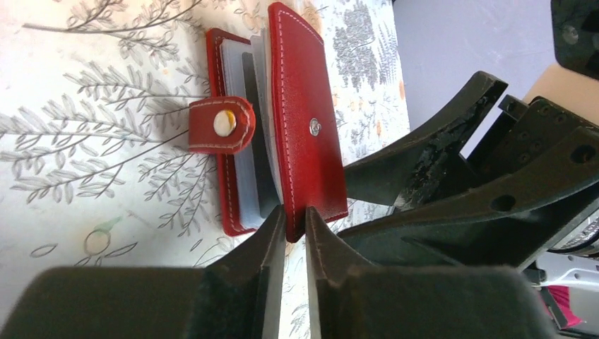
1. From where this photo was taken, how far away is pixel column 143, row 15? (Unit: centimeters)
Depth: 12.0 centimeters.
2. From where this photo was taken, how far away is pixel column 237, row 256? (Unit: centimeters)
Depth: 8.5 centimeters.
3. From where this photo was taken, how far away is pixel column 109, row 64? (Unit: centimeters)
Depth: 10.8 centimeters.
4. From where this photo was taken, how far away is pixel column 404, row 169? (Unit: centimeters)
Depth: 19.7 centimeters.
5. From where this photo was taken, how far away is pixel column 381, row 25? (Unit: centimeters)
Depth: 43.3 centimeters.
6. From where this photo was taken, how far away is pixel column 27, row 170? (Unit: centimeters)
Depth: 8.7 centimeters.
